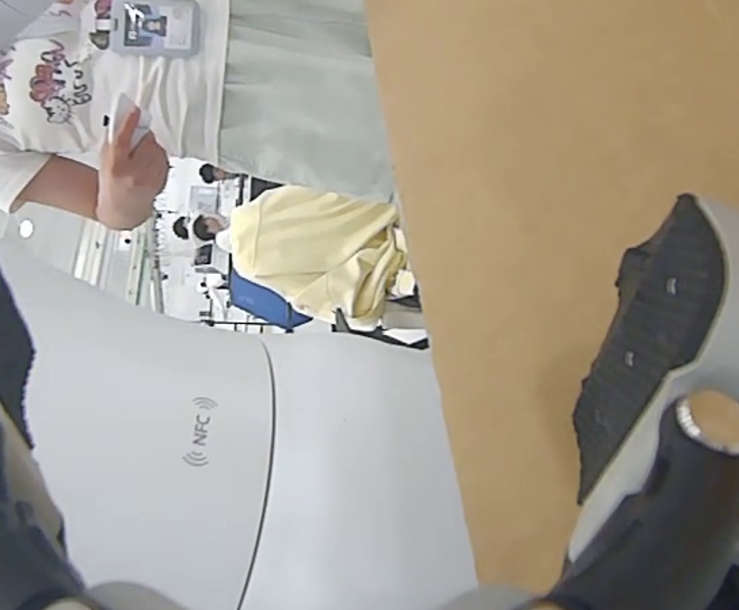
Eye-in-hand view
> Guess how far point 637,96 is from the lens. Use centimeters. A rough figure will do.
Approximately 15 cm.
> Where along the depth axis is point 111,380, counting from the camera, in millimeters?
The depth is 344 mm.
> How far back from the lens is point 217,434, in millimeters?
Around 352 mm.
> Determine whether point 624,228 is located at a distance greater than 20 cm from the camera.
no
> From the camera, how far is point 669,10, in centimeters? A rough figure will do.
15 cm, roughly.
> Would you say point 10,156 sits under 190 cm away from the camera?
yes
